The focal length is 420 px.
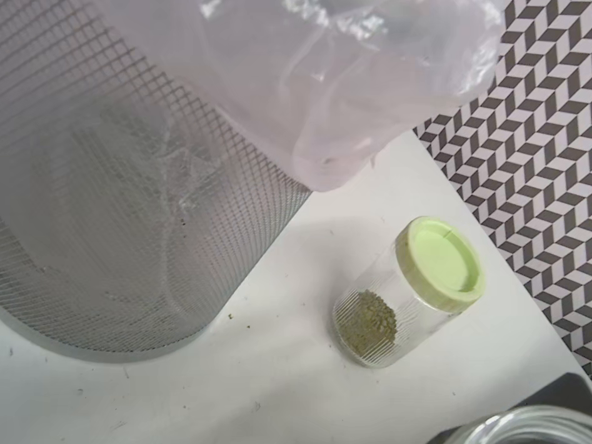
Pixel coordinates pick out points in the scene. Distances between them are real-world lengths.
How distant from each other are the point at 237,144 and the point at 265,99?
1.36 inches

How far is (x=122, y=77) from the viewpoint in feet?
0.43

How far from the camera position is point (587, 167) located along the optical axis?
606 millimetres

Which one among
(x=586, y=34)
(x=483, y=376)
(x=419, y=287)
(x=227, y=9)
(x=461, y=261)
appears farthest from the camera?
(x=586, y=34)

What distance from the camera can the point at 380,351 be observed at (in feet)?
1.18

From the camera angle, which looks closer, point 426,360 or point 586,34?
point 426,360

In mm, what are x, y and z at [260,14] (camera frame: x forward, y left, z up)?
(107, 8, 47)

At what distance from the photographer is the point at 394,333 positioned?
0.34 meters

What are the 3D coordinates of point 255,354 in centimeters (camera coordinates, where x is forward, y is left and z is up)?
(34.4, 3.3, -10.5)

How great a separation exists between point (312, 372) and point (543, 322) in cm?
41.8

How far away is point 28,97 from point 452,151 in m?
0.72

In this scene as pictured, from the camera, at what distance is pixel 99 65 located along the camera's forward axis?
13.0 centimetres

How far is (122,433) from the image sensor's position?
264 millimetres

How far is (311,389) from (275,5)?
305 mm

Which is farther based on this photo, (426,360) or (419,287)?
(426,360)

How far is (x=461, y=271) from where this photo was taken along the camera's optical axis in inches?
13.41

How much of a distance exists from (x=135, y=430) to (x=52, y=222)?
15.2 centimetres

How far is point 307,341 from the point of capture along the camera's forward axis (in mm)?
377

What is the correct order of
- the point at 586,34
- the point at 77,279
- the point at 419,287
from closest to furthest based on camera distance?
1. the point at 77,279
2. the point at 419,287
3. the point at 586,34

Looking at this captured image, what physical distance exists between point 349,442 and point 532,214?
19.77 inches

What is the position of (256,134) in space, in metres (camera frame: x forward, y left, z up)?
(0.138, 0.012, 0.026)

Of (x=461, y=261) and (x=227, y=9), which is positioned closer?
(x=227, y=9)

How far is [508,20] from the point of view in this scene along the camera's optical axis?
67.1cm
